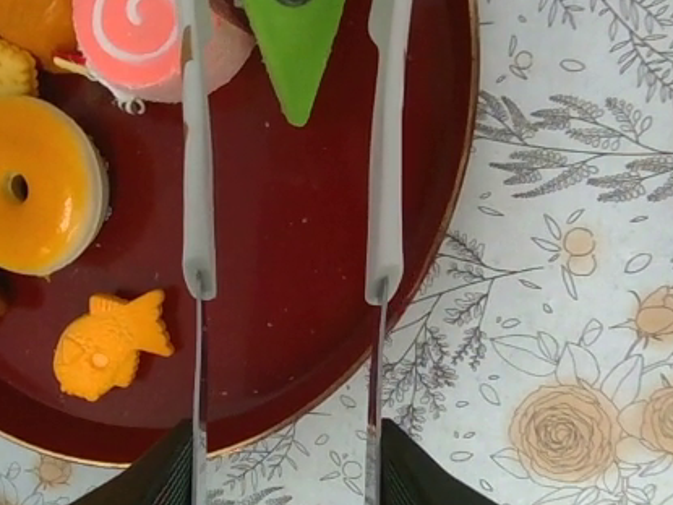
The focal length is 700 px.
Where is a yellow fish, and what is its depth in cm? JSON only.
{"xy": [119, 332], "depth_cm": 29.3}
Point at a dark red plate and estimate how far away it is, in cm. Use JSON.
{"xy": [291, 319], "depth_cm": 28.5}
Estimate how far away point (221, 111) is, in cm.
27.8
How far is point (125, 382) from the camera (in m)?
0.301
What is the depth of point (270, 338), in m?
0.288
